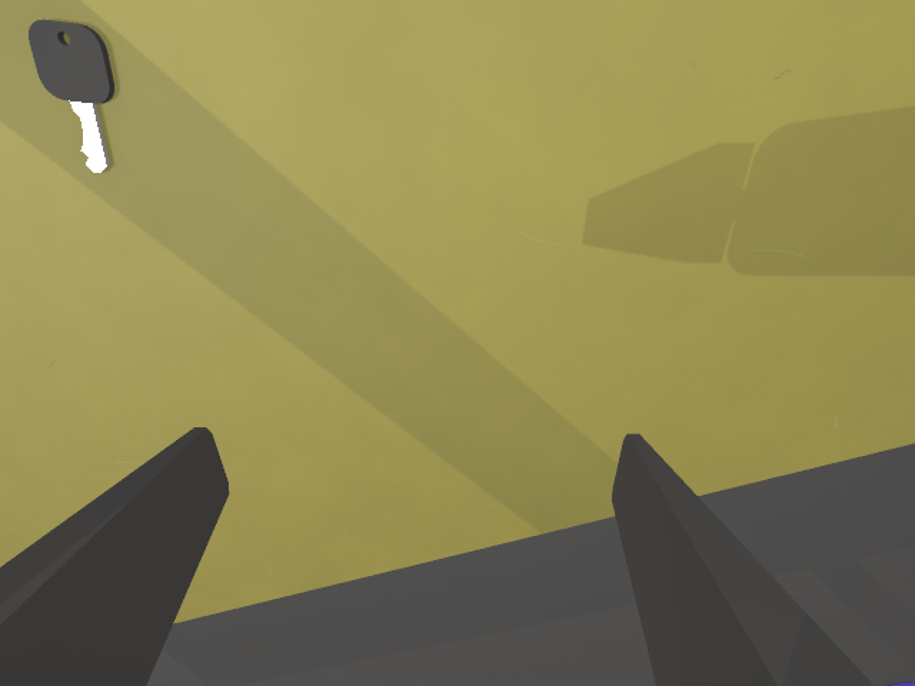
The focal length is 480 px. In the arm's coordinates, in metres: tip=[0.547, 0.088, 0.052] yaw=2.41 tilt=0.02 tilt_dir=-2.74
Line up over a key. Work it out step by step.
Key: at (76, 77)
Going straight down, the gripper lands at: (444, 252)
Gap right in the image ≈ -0.128 m
Gap up in the image ≈ 0.064 m
Image right, in the arm's axes = (cos(yaw), sin(yaw)) = (cos(2.41), sin(2.41)) = (-0.744, 0.668)
Image up, in the arm's axes = (-sin(yaw), cos(yaw)) = (-0.668, -0.744)
Move = gap right × image right + gap up × image up = -0.128 × (-0.744, 0.668) + 0.064 × (-0.668, -0.744) = (0.052, -0.133) m
Goal = tip + move = (0.547, 0.088) + (0.052, -0.133) = (0.599, -0.045) m
Distance to move = √(0.052² + (-0.133)²) = 0.143 m
Lined up to begin with (within 0.02 m)? 0.143 ≥ 0.02, so no
